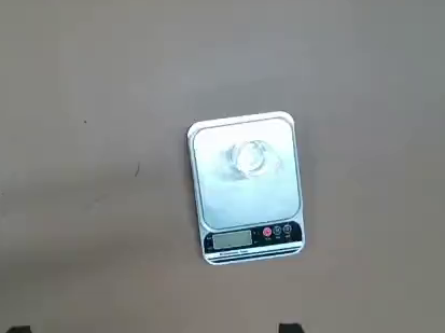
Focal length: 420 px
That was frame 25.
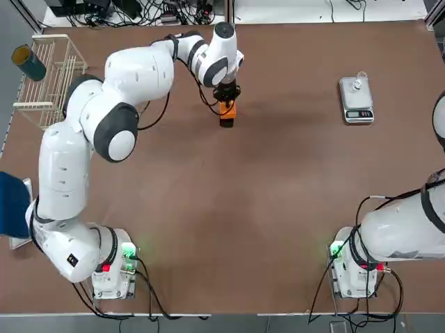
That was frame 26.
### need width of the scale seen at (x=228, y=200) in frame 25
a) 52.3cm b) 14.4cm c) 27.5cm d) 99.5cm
b) 14.4cm

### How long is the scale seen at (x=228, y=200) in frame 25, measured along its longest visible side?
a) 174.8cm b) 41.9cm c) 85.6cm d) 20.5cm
d) 20.5cm

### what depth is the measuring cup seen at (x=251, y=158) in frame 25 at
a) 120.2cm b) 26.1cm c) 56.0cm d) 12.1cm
c) 56.0cm

